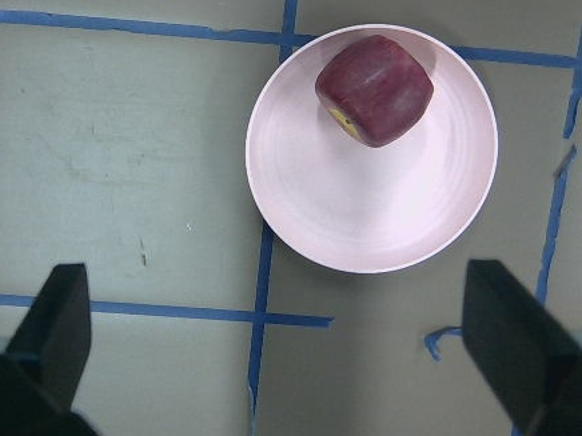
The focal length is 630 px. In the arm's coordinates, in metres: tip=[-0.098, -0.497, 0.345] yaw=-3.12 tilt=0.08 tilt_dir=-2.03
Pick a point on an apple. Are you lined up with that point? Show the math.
Apple: pixel (374, 88)
Going straight down, the gripper lands at: (239, 115)
Error right in the image ≈ 0.091 m
Error up in the image ≈ 0.026 m
Image right, in the arm's axes = (cos(yaw), sin(yaw)) = (cos(-3.12), sin(-3.12)) = (-1.000, -0.022)
Image up, in the arm's axes = (-sin(yaw), cos(yaw)) = (0.022, -1.000)
Move = error right × image right + error up × image up = 0.091 × (-1.000, -0.022) + 0.026 × (0.022, -1.000) = (-0.090, -0.028) m
New position = tip + move = (-0.098, -0.497) + (-0.090, -0.028) = (-0.188, -0.525) m
Length of the move = √((-0.090)² + (-0.028)²) = 0.094 m
Lined up (within 0.02 m)? 0.094 ≥ 0.02, so no
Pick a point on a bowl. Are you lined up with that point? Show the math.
Bowl: pixel (359, 208)
Going straight down, the gripper lands at: (239, 115)
Error right in the image ≈ 0.098 m
Error up in the image ≈ -0.079 m
Image right, in the arm's axes = (cos(yaw), sin(yaw)) = (cos(-3.12), sin(-3.12)) = (-1.000, -0.022)
Image up, in the arm's axes = (-sin(yaw), cos(yaw)) = (0.022, -1.000)
Move = error right × image right + error up × image up = 0.098 × (-1.000, -0.022) + (-0.079) × (0.022, -1.000) = (-0.100, 0.077) m
New position = tip + move = (-0.098, -0.497) + (-0.100, 0.077) = (-0.198, -0.420) m
Length of the move = √((-0.100)² + 0.077²) = 0.126 m
Lined up (within 0.02 m)? 0.126 ≥ 0.02, so no
